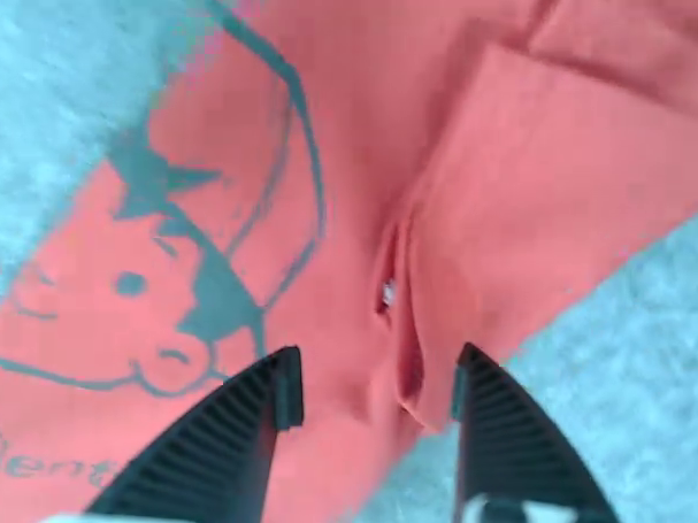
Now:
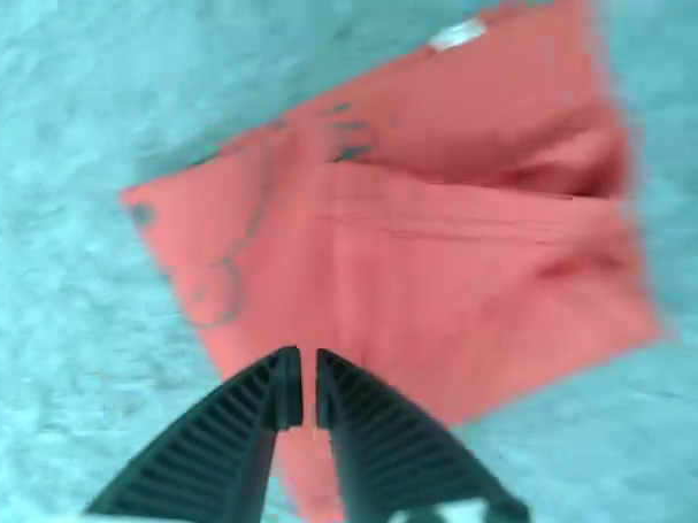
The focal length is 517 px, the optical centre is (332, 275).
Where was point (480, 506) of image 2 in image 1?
on the gripper
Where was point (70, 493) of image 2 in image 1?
out of view
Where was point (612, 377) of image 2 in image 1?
[634, 304]
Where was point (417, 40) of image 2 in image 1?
out of view
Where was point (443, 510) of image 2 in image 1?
on the gripper
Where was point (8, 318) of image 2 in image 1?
out of view
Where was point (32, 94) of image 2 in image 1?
out of view
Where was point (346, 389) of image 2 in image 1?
on the gripper
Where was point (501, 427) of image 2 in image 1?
hidden
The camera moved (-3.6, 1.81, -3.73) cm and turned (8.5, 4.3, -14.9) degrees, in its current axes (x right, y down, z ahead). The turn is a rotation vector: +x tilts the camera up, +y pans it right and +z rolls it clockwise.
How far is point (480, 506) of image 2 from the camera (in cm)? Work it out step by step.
Match in image 1: it moves with the camera, so can't triangulate
Depth ≈ 7.8 cm
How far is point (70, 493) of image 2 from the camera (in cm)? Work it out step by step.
Match in image 1: out of view, so can't triangulate
Depth ≈ 22.9 cm
